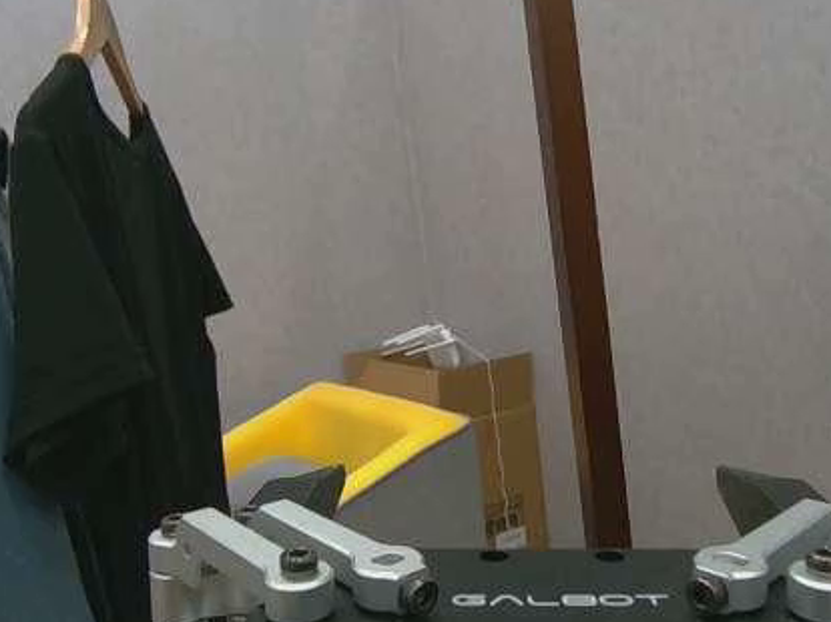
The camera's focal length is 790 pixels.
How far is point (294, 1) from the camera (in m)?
2.42
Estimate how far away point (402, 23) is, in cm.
258.2
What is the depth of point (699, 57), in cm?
162.5
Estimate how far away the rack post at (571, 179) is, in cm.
77.4
